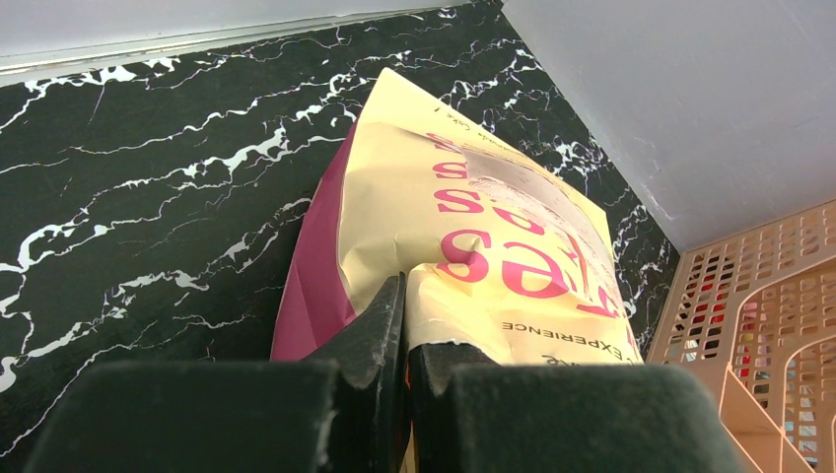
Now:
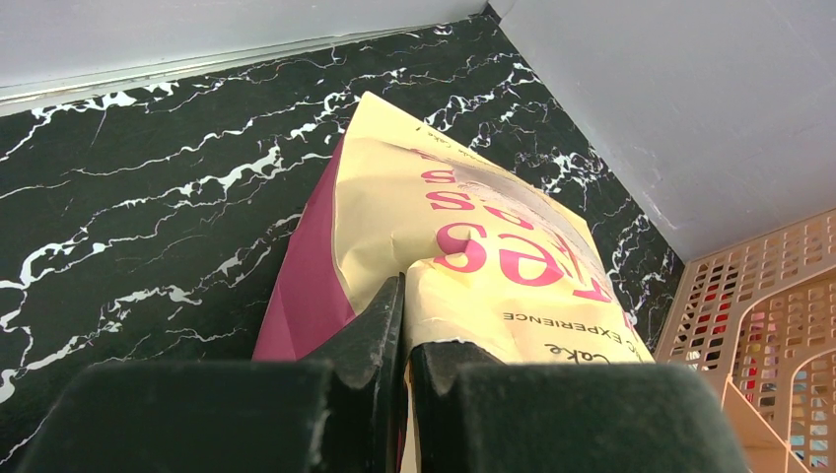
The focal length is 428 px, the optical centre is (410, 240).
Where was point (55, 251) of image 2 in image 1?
[55, 233]
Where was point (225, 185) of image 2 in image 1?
[230, 167]
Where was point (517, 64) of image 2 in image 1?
[519, 51]
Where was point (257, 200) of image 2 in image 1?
[264, 183]
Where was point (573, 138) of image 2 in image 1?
[574, 127]
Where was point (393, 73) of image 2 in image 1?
[398, 56]
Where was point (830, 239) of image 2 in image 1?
[826, 231]
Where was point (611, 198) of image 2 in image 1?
[611, 188]
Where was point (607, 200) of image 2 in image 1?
[607, 190]
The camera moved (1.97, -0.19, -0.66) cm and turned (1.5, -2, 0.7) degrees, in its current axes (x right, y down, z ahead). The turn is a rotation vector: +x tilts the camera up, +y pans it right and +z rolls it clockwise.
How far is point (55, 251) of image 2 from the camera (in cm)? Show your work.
Match in image 1: (55, 233)
Lens distortion: small
Without the rotation = (55, 233) rotated by (-1.5, 2, -0.7) degrees = (80, 248)
Disparity in x = 80 - 55 = 25 px
Pixels from centre = 80 - 410 = -330 px
Depth = (focal length * move right - pixels from centre * move ahead) / disparity = (428 * 1.97 - (-330) * (-0.66)) / 25 = (843.16 - 217.8) / 25 = 625.36 / 25 = 25.0 cm
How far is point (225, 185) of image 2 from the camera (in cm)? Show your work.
Match in image 1: (230, 167)
Lens distortion: small
Without the rotation = (230, 167) rotated by (-1.5, 2, -0.7) degrees = (247, 181)
Disparity in x = 247 - 225 = 22 px
Pixels from centre = 247 - 410 = -163 px
Depth = (focal length * move right - pixels from centre * move ahead) / disparity = (428 * 1.97 - (-163) * (-0.66)) / 22 = (843.16 - 107.58) / 22 = 735.58 / 22 = 33.4 cm
